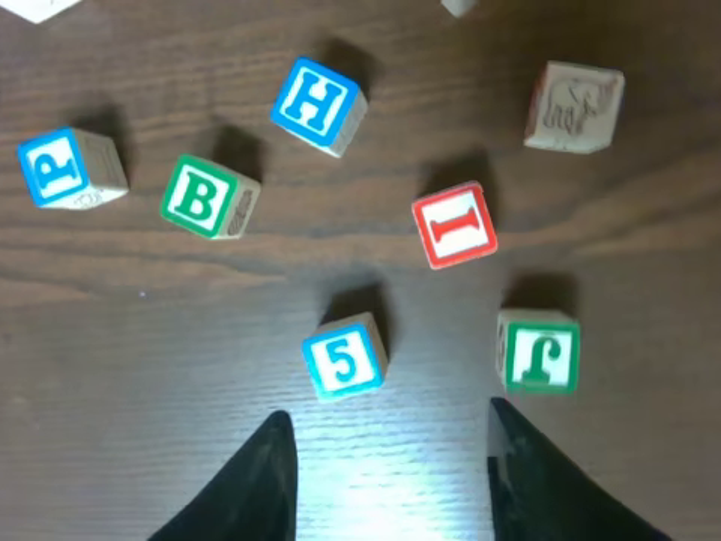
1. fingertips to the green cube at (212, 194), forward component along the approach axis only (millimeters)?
About 136 mm, forward only.
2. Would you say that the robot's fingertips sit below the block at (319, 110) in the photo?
Yes.
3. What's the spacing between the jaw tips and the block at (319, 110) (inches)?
6.0 in in a straight line.
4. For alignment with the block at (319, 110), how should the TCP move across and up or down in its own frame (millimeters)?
It's 25 mm to the left and 46 mm up in the gripper's frame.
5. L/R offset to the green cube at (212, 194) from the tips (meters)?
Approximately 0.073 m to the left.
